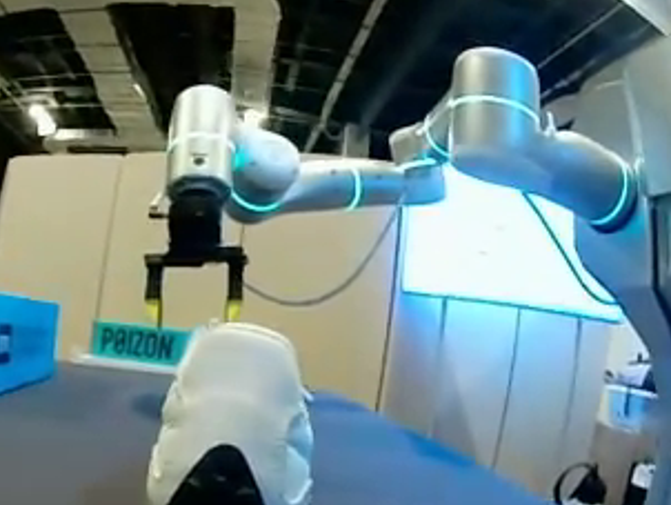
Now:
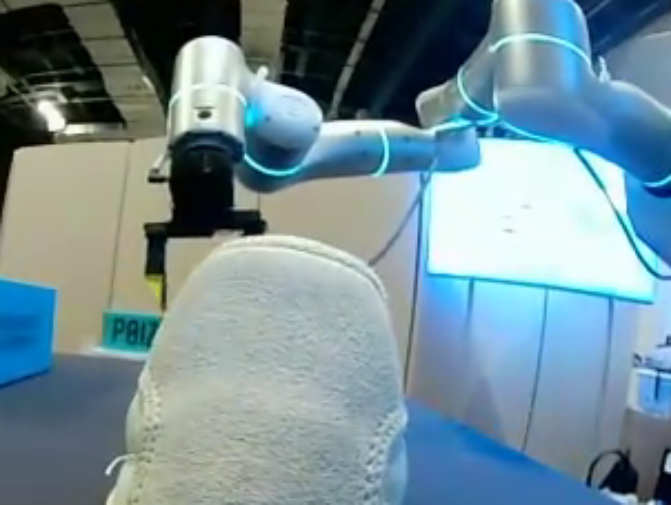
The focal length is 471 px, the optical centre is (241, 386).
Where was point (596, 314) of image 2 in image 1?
[566, 333]
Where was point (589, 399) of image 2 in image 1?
[557, 414]
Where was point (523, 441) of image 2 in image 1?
[494, 455]
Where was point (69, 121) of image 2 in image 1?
[60, 125]
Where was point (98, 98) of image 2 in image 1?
[90, 104]
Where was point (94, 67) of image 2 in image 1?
[86, 73]
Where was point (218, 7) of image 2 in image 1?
[212, 20]
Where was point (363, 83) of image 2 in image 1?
[353, 96]
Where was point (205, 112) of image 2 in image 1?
[199, 158]
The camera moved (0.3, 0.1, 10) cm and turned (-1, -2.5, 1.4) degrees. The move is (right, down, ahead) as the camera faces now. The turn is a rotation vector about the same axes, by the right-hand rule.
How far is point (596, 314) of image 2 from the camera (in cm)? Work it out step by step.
Same point in image 1: (566, 333)
Lens distortion: too large to triangulate
Depth by eye: about 202.2 cm
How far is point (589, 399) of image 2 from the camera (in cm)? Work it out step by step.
Same point in image 1: (557, 414)
Lens distortion: too large to triangulate
Depth by eye: about 210.5 cm
